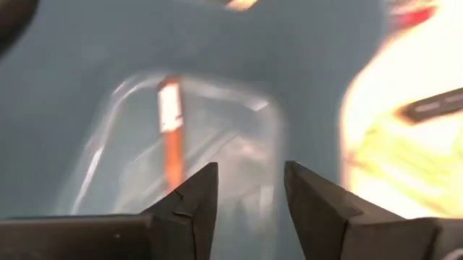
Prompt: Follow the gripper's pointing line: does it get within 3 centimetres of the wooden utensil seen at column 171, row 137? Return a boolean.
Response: false

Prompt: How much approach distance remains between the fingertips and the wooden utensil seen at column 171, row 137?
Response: 0.087 metres

